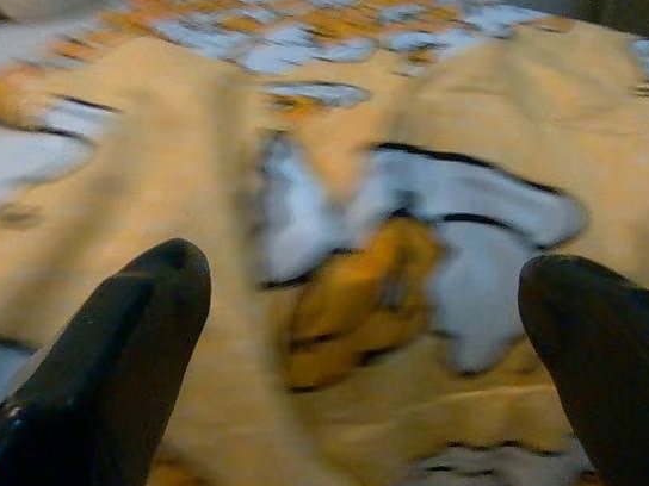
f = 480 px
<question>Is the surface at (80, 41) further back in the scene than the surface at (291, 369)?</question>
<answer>yes</answer>
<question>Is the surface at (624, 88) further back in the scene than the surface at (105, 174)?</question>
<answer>yes</answer>
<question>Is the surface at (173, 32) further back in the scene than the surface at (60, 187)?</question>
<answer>yes</answer>
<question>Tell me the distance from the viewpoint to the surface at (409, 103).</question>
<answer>330 mm</answer>
